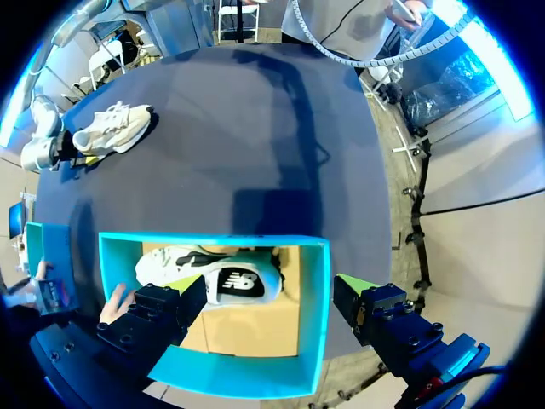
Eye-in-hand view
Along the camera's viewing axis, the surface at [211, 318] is 12.7 inches out.
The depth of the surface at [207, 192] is 14.2 inches.
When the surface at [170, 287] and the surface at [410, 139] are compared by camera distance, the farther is the surface at [410, 139].
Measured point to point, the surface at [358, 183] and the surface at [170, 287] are 16.2 inches apart.
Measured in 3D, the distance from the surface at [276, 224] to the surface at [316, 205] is 3.7 inches.
